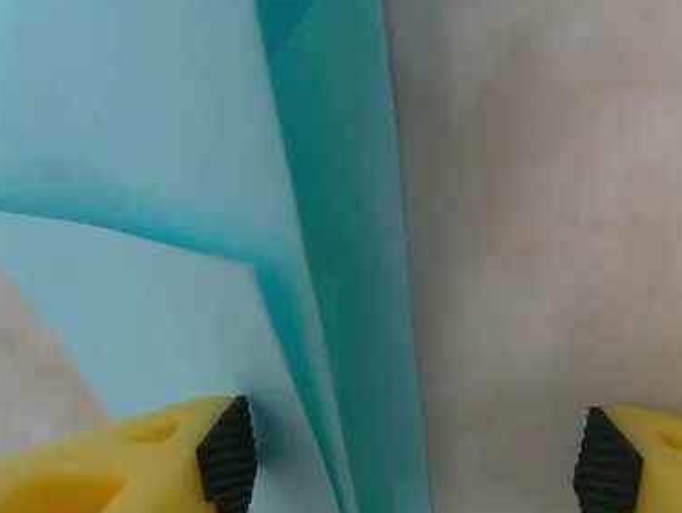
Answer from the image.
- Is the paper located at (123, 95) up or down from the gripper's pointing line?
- Up.
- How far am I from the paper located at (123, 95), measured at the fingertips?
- Approximately 0.066 meters.
